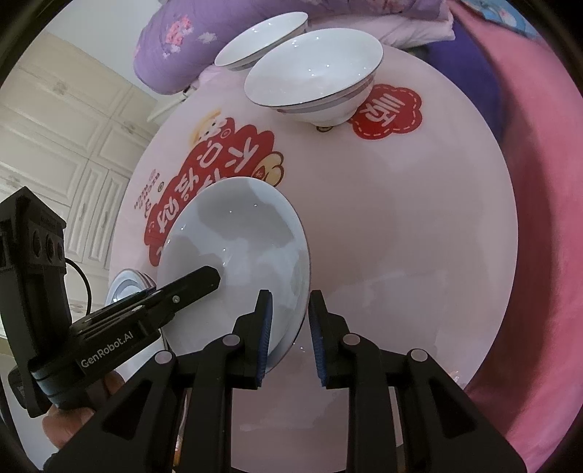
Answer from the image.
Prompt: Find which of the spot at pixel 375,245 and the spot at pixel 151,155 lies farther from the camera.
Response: the spot at pixel 151,155

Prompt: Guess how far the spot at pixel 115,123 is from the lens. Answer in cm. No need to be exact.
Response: 115 cm

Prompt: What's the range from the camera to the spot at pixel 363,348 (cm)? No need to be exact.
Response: 7 cm

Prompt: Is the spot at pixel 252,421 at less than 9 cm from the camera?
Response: no

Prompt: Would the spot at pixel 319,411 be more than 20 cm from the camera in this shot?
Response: no

